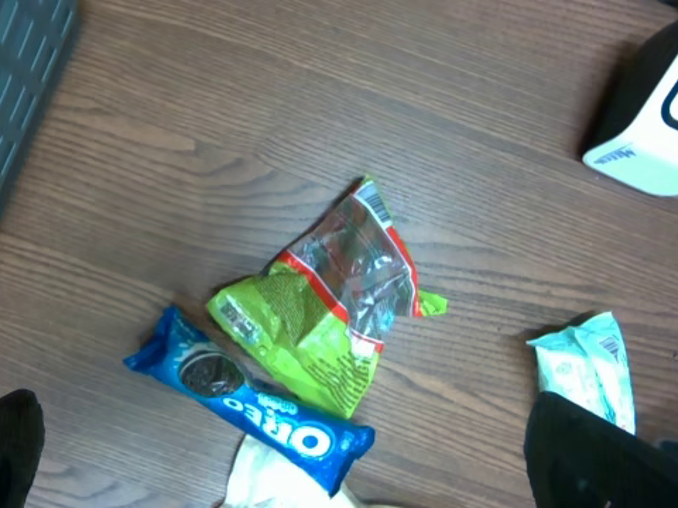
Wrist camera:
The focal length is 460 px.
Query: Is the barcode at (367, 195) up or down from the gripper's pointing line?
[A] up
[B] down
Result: B
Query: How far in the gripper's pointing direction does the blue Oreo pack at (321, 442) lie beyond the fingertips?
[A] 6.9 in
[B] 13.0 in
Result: A
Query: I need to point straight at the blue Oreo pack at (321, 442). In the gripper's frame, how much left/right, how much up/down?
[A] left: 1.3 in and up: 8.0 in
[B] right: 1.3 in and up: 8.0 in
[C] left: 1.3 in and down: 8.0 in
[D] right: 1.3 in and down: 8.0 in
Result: D
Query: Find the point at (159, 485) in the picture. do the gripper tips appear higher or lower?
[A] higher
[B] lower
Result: A
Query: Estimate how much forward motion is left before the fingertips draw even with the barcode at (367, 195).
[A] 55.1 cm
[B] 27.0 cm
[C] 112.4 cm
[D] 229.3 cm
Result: B
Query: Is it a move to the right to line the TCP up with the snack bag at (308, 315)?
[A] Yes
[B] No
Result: A
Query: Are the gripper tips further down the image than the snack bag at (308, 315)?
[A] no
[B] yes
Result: B
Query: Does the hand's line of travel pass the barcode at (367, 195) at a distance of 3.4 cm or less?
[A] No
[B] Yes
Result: A
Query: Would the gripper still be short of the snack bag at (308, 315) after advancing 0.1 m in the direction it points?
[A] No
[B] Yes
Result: B
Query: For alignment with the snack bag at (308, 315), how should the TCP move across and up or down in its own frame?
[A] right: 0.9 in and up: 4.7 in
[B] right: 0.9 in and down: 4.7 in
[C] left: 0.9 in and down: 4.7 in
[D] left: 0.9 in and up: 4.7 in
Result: B
